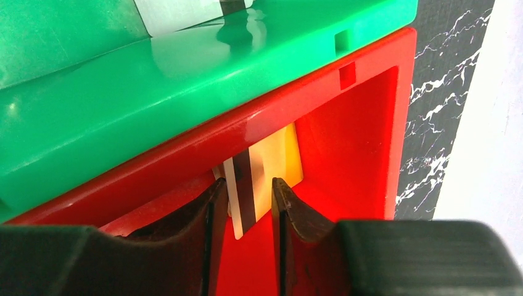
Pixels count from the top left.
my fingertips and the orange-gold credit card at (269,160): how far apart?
Estimated at 2.5 centimeters.

